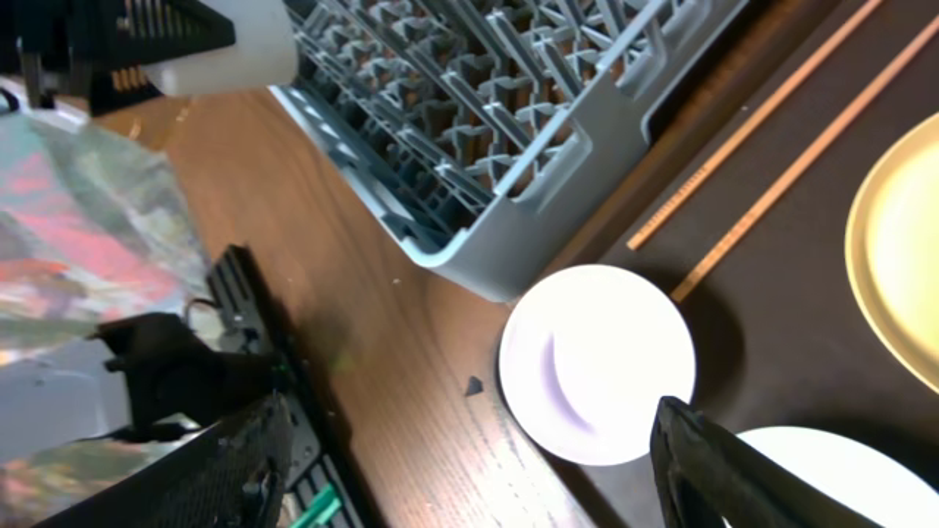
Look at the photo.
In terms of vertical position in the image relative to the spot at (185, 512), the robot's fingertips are further up.
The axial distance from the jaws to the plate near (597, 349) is 20.5 centimetres.
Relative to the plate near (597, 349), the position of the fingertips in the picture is lower.
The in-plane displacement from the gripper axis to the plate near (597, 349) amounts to 9.1 centimetres to the right and 12.2 centimetres down.
